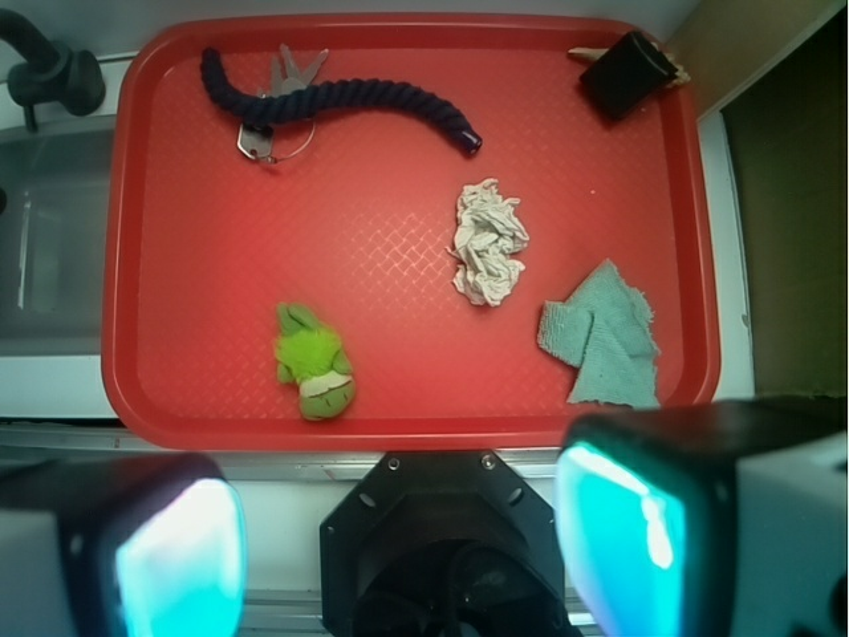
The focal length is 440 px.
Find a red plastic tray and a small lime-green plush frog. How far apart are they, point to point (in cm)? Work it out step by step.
Red plastic tray: at (399, 430), depth ≈ 27.3 cm
Small lime-green plush frog: at (315, 362), depth ≈ 25.5 cm
Offset across the image ≈ 6.6 cm
Depth offset = 27.3 − 25.5 = 1.8 cm
Straight-line distance = √(offset across the image² + depth offset²) = √(6.6² + 1.8²) = 6.8 cm
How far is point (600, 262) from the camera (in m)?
0.29
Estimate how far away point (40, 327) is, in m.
0.29
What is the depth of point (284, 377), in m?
0.26
